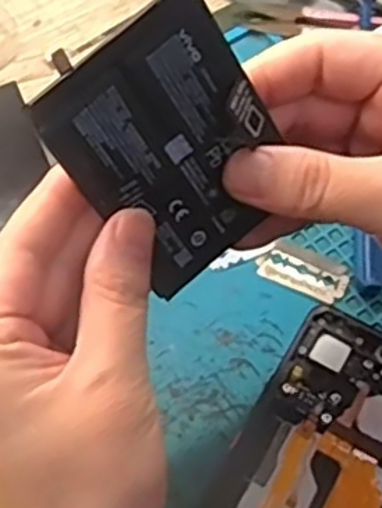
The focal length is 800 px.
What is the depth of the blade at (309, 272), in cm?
37.1
